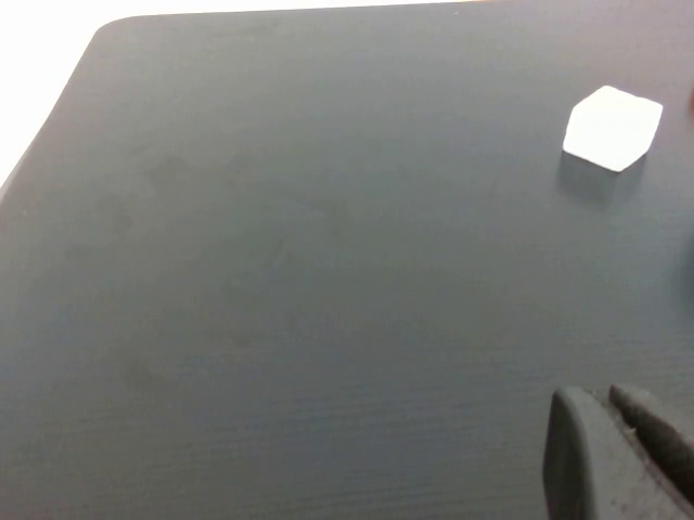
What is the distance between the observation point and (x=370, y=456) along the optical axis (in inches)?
8.90

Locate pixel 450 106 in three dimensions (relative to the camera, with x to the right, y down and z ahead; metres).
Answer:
(0.064, -0.102, 0.419)

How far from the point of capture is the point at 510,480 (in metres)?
0.219

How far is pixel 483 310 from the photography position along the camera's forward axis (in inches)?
10.97

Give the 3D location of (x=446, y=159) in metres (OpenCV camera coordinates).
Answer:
(0.054, -0.060, 0.370)

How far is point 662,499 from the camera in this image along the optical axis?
0.079 metres

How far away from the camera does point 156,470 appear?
22.3 cm

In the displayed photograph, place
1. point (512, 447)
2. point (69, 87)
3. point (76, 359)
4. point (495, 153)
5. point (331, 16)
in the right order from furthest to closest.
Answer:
1. point (331, 16)
2. point (69, 87)
3. point (495, 153)
4. point (76, 359)
5. point (512, 447)

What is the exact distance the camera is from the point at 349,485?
0.714 ft

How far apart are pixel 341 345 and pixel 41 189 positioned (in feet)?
0.646

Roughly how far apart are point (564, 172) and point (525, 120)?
0.059 meters

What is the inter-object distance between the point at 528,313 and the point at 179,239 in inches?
6.51

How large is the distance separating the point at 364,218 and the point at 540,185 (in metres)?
0.097

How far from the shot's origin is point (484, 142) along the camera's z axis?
38.4 cm

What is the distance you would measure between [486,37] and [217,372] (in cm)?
36.2

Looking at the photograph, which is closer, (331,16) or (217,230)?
(217,230)

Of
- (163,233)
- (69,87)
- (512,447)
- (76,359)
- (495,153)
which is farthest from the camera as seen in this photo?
(69,87)

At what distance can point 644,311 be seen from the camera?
27.7 centimetres

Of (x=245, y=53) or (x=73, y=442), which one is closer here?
(x=73, y=442)

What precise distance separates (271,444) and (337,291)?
0.081 metres

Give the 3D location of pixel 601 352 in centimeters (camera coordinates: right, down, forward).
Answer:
(9.9, 3.4, 26.0)

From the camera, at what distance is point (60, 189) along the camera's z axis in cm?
35.3

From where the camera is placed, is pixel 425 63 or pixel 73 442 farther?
pixel 425 63
